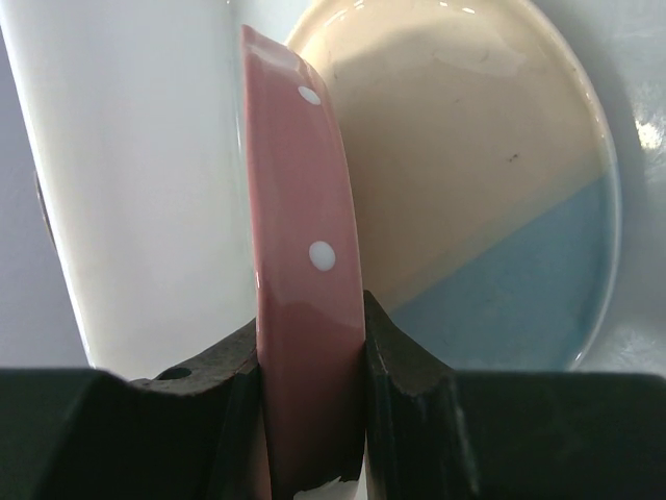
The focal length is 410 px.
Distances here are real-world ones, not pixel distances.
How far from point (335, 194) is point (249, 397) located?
0.049 metres

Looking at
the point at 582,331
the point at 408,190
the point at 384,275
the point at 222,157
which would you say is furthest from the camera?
the point at 222,157

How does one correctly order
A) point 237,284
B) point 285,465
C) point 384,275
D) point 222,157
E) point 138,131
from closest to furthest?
point 285,465, point 384,275, point 138,131, point 222,157, point 237,284

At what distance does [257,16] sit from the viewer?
0.251 meters

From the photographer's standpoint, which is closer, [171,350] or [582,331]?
[582,331]

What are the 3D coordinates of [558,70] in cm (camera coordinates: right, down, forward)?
(6.9, -5.6, 12.8)

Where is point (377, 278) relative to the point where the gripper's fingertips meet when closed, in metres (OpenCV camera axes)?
(0.023, -0.004, 0.051)

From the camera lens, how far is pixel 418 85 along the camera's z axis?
163 mm

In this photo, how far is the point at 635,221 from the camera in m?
0.124

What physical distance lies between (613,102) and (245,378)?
130 millimetres

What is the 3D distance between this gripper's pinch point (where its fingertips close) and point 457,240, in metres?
0.058

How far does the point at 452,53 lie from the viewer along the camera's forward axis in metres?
0.150

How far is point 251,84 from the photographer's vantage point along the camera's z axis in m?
0.096

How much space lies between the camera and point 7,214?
61.9 centimetres

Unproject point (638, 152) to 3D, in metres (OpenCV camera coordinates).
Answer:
(0.089, -0.028, 0.120)

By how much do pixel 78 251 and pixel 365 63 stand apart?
0.217m

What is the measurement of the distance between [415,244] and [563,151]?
69mm

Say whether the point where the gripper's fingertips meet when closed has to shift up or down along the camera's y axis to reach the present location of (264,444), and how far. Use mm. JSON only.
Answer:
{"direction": "down", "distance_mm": 23}

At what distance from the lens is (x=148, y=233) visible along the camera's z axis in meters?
0.284

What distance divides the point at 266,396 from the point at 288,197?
0.042m

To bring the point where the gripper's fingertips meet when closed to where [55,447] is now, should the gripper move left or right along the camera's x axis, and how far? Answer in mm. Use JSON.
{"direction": "left", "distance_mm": 16}

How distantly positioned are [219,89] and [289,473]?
26.3 centimetres

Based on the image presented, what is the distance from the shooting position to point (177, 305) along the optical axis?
1.012 ft

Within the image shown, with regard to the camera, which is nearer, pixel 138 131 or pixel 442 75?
pixel 442 75

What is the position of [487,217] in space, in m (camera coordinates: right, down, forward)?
(0.055, -0.012, 0.153)

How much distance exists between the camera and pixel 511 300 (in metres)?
0.153

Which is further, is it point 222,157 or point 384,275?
point 222,157
